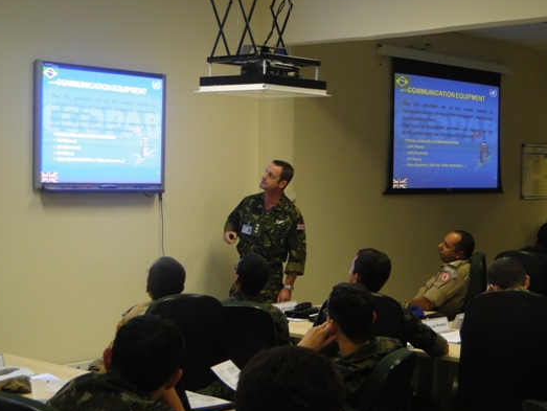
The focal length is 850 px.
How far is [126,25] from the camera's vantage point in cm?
594

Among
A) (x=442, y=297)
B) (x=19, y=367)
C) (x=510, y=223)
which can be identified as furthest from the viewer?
(x=510, y=223)

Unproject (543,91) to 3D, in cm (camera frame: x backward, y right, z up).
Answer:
(-1000, 320, 135)

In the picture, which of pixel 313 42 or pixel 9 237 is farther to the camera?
pixel 313 42

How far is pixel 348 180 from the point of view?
7.46 m

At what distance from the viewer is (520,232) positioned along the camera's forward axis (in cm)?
972

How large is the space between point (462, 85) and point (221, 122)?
3.11 meters

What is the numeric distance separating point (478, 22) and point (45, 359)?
3.64 meters

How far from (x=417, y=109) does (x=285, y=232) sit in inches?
104

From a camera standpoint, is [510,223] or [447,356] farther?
[510,223]

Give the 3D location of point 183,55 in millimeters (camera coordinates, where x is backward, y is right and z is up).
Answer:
(-6321, -668, 1110)

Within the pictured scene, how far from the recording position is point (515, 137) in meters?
9.54

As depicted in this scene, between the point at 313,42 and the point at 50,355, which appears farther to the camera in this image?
the point at 313,42

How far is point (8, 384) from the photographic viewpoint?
3.17 meters

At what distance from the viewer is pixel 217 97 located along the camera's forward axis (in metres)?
6.56

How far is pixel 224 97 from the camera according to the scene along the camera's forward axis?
660 cm

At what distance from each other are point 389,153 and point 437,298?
2.75 metres

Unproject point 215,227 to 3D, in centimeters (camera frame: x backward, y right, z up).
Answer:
(-659, -45, -17)

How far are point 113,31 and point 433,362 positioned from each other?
310 cm

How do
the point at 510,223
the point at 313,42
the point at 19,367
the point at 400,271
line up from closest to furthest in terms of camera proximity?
the point at 19,367
the point at 313,42
the point at 400,271
the point at 510,223

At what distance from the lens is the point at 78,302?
5.72 m

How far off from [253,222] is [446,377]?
1965 millimetres

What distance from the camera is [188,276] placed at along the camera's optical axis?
6.42 meters
